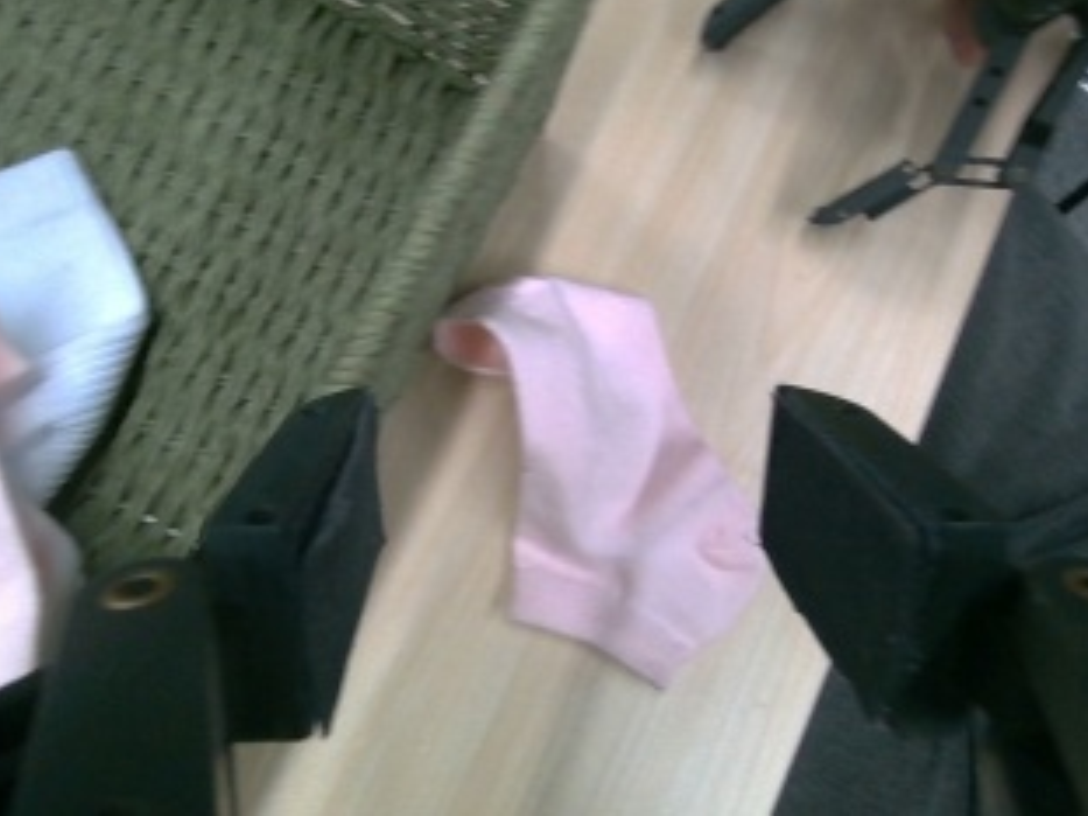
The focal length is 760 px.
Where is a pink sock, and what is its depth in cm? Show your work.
Location: (617, 485)
Opposite edges: (554, 279), (666, 684)
Apparent size = √((666 - 554)² + (684 - 279)²) = 420 px
Real size ≈ 15.0 cm
Depth = focal length · real size / apparent size = 760 · 15.0 / 420 = 27.1 cm
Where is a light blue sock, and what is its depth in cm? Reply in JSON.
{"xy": [22, 292], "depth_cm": 23.6}
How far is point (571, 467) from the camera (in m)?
0.272
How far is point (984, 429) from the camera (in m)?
0.392
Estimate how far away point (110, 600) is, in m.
0.066
